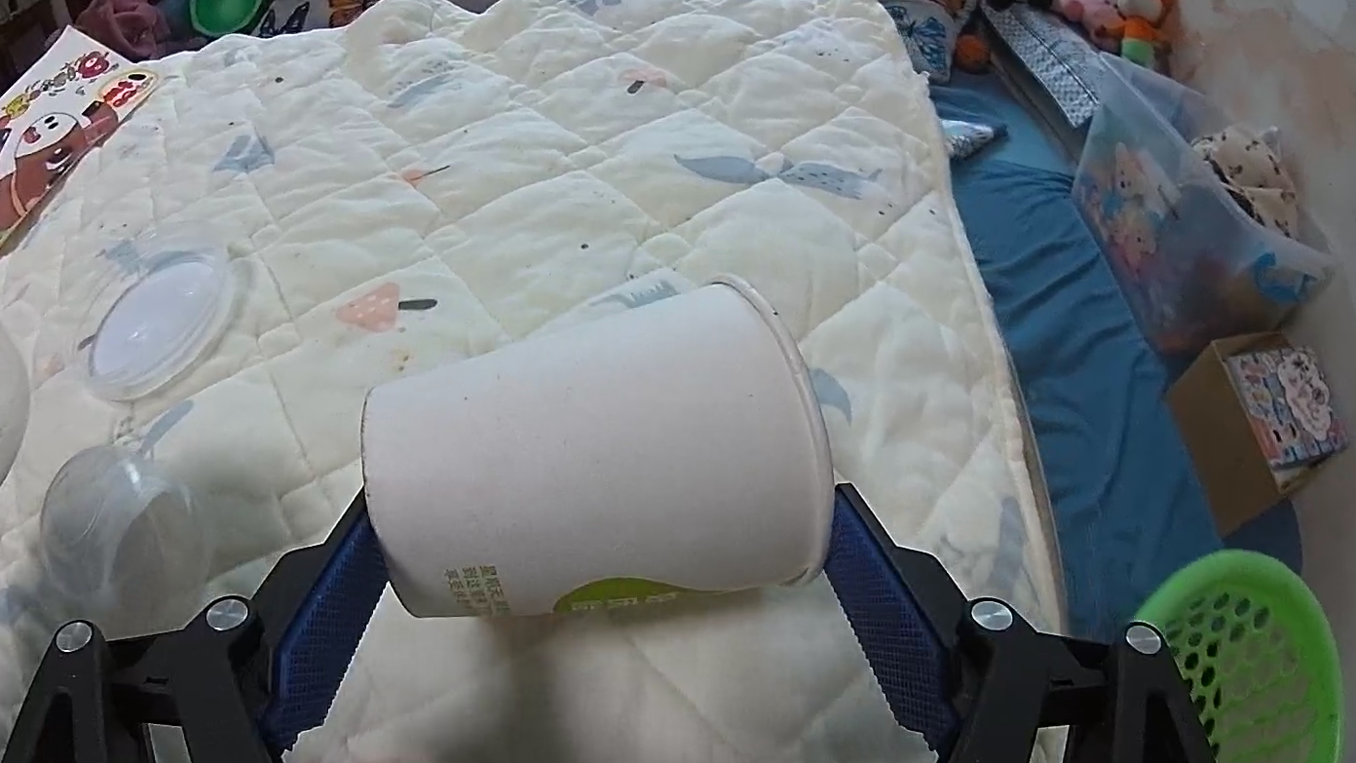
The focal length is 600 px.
Does a 11 cm opening suffice to grasp the white paper cup across its width? yes
What is the depth value of the white paper cup? Tell me briefly. From the lens, the white paper cup is about 10.6 cm away.
